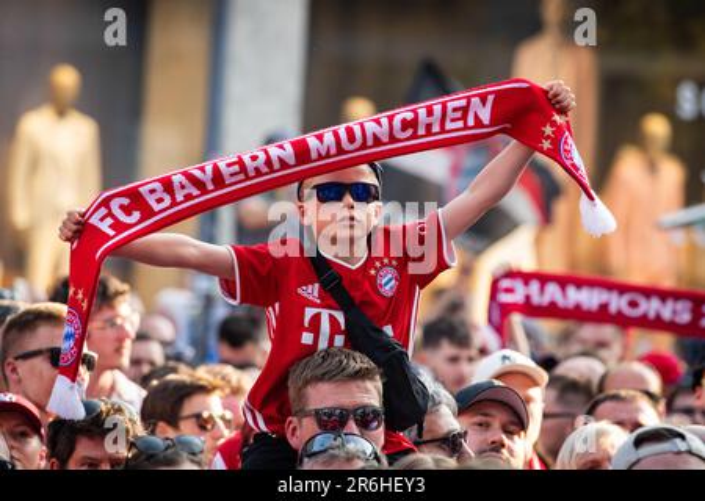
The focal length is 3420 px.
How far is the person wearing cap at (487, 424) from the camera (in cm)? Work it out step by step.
Edges: (491, 379), (491, 458)
True span ≈ 28.4 cm
Apparent span = 458 − 379 = 79 px
Distance from the camera = focal length × true span / apparent span = 3420 × 28.4 / 79 = 1229.5 cm
